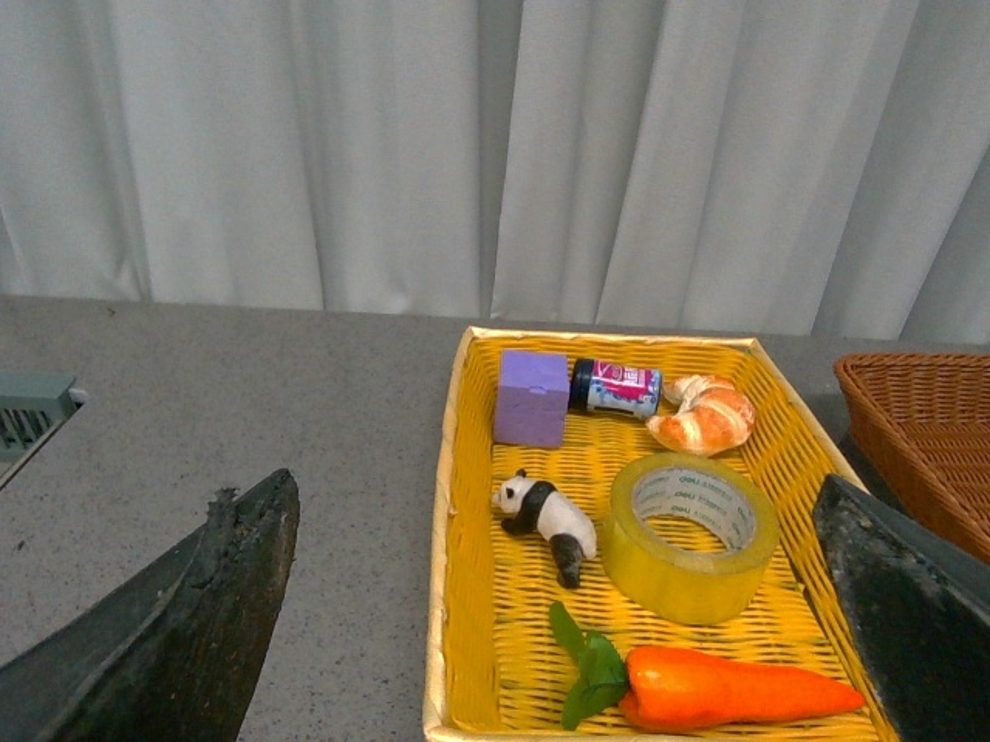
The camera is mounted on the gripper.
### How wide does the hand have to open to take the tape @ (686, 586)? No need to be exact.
~4 inches.

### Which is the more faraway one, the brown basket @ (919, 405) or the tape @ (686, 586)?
The brown basket.

